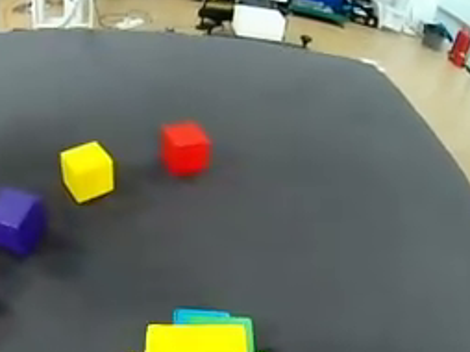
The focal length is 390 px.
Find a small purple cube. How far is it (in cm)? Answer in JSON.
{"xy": [15, 217], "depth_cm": 22.8}
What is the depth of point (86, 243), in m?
0.260
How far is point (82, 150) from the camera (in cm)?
28.2
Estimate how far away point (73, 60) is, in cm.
45.4
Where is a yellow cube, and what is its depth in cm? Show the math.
Pixel: (89, 171)
Opposite edges: (79, 145), (96, 196)
Size in the image = √((96 − 79)² + (196 − 145)²) = 54 px
True size ≈ 4.1 cm
Depth = focal length × true size ÷ size in the image = 390 × 4.1 ÷ 54 = 29.6 cm
